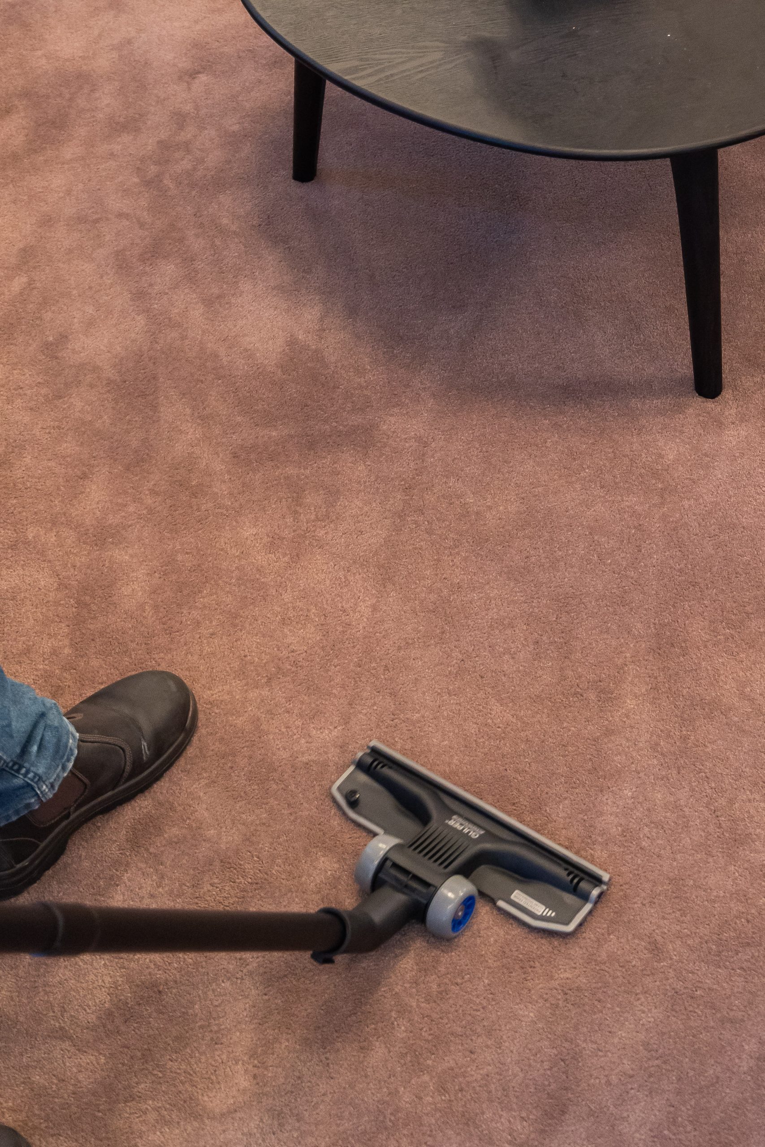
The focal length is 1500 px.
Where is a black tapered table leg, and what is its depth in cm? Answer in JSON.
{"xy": [701, 263], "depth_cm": 171.4}
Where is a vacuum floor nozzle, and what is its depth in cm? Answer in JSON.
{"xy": [458, 849], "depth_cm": 146.0}
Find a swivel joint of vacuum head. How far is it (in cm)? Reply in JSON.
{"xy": [438, 903], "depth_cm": 139.7}
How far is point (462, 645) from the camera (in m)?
1.63
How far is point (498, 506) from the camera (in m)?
1.74
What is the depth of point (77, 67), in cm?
225.8
